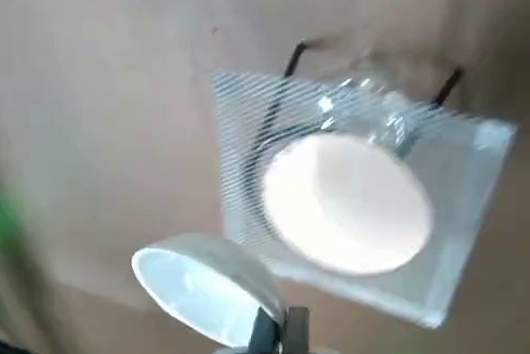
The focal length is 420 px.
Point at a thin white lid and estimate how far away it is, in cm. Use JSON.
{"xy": [204, 286], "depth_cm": 16.7}
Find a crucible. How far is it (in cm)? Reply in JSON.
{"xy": [345, 201], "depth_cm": 20.0}
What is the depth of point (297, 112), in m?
0.182
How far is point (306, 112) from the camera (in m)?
0.181
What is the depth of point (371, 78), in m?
0.290
